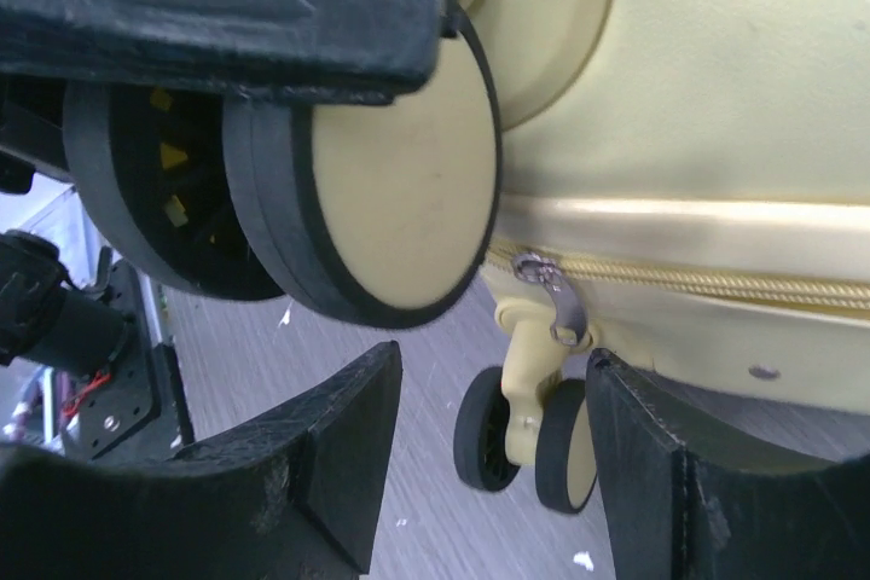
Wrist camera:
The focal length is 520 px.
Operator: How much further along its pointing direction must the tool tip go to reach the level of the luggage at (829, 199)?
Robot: Around 6 mm
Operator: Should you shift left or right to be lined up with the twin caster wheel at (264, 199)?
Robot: Left
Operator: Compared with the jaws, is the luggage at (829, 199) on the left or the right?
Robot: Right
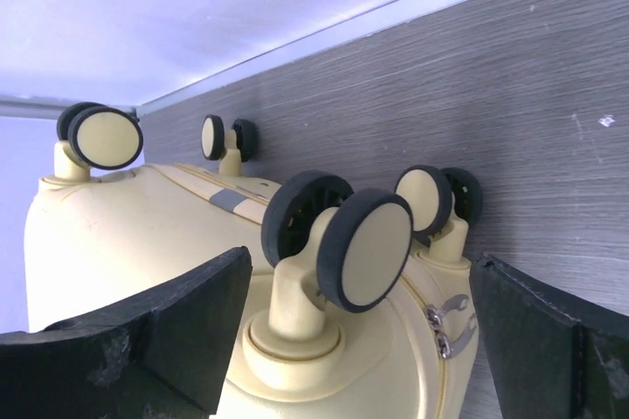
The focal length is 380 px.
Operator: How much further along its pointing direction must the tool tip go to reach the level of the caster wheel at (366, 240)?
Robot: Around 7 mm
